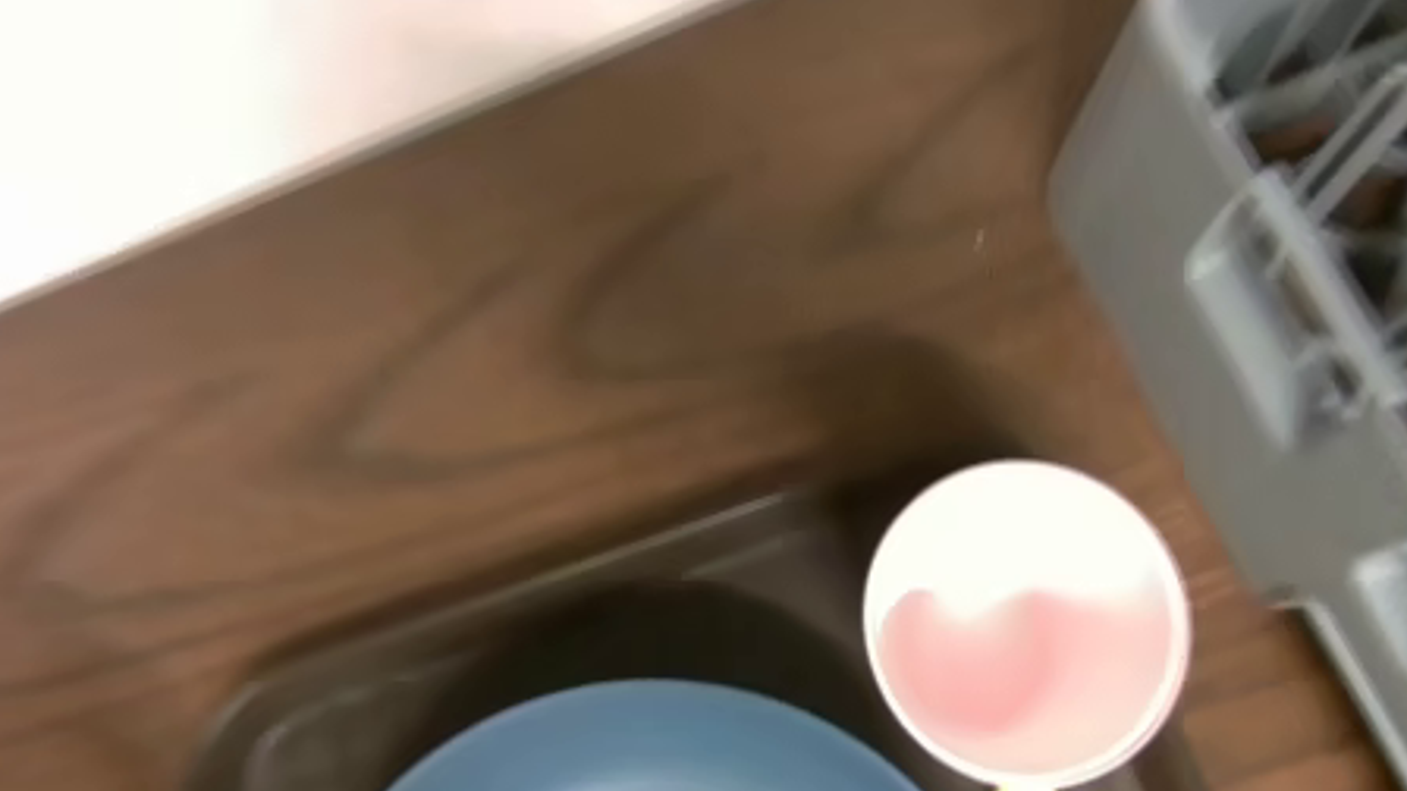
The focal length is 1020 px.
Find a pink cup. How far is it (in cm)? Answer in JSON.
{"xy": [1028, 626], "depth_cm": 28.3}
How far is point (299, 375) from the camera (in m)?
0.355
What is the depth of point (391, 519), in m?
0.344
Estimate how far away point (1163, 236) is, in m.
0.297
